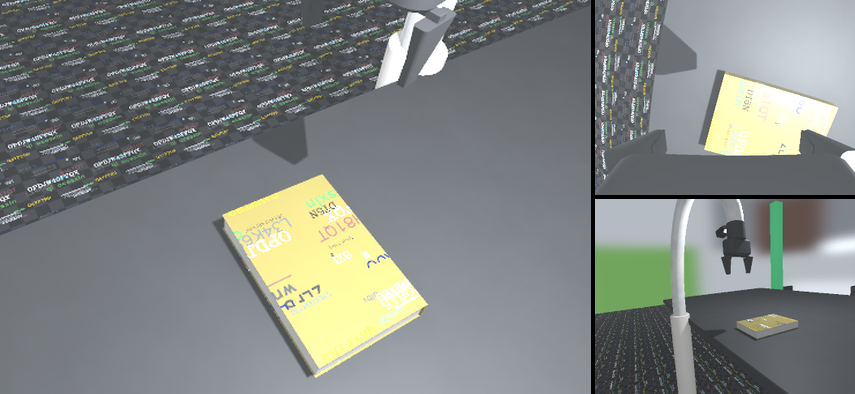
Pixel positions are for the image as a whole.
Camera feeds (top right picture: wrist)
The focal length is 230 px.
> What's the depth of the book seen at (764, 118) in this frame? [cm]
Approximately 33.8cm.
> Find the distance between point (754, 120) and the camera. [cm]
Approximately 33.9cm.
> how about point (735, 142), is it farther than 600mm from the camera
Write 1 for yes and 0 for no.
0
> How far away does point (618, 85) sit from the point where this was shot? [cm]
Approximately 100.9cm.
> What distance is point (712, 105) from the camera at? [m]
Approximately 0.361m.
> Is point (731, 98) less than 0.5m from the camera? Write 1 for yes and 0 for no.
1
